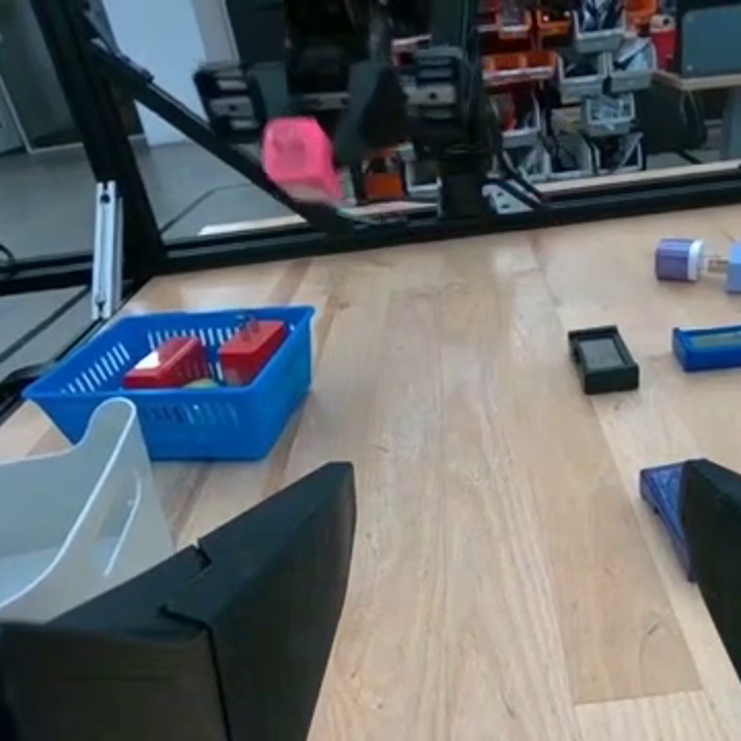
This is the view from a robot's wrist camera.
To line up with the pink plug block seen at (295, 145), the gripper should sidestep left.
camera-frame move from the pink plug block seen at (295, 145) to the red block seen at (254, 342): 1.2 in to the left, 4.4 in down and 1.0 in forward
